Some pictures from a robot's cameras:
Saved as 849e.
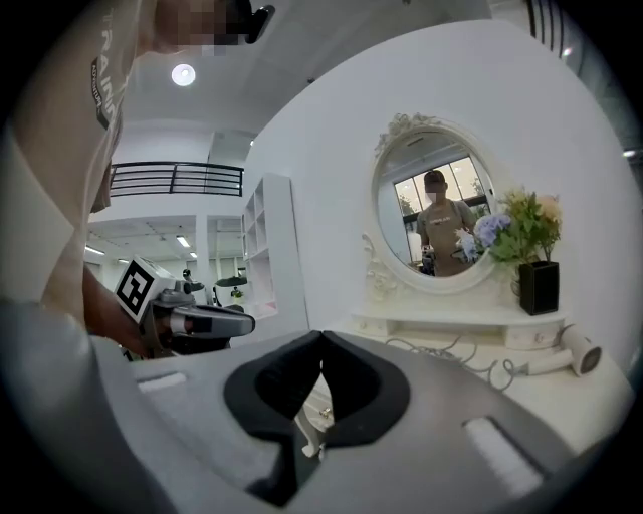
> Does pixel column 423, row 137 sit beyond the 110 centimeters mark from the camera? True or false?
false
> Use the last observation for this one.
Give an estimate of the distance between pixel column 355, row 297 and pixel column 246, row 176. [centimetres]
318.6 centimeters
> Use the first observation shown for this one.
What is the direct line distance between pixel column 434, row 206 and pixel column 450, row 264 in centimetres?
22.7 centimeters
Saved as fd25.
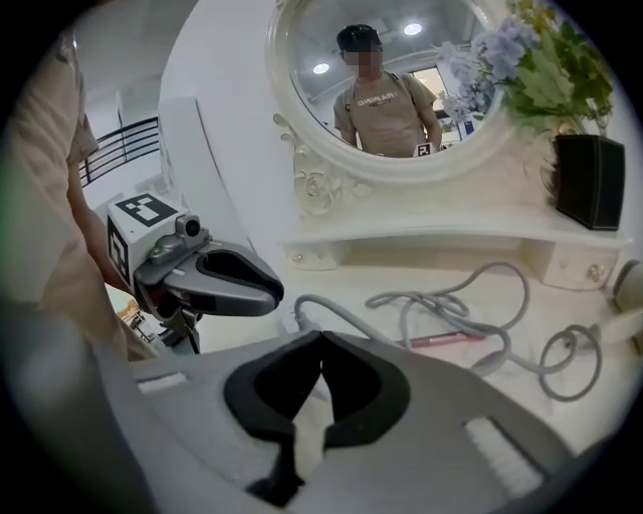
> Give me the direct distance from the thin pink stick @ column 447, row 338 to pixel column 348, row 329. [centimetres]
12.3 centimeters
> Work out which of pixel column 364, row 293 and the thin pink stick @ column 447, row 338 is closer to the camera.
the thin pink stick @ column 447, row 338
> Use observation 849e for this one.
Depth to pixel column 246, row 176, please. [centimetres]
273.7 centimeters
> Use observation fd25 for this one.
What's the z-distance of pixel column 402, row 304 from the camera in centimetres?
20.1 centimeters
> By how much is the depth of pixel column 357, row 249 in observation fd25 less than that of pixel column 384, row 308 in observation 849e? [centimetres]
21.2 centimeters
